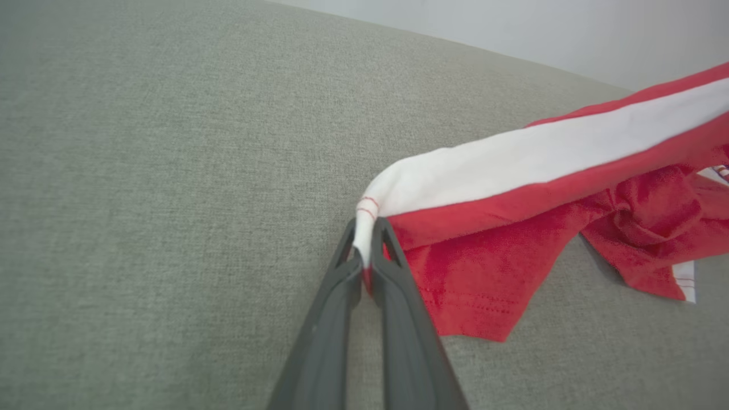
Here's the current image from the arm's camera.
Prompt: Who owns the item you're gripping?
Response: Can't tell from a photo

Prompt: Of pixel (643,124) and pixel (199,387), which one is farther from the camera? Format: JSON
Response: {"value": "pixel (643,124)"}

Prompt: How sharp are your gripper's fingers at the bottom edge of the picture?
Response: Blurry and out of focus

Prompt: How far away does pixel (522,257) sit from the point where this was shot (cm)? Round it. Format: JSON
Response: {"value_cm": 14}

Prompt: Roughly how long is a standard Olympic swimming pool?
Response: An Olympic swimming pool is 50 metres long.

Prompt: Tell me the distance from the camera to pixel (98,154). Report lengths in cm. Round it. Format: JSON
Response: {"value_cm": 13}

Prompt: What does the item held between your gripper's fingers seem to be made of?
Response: Soft fabric

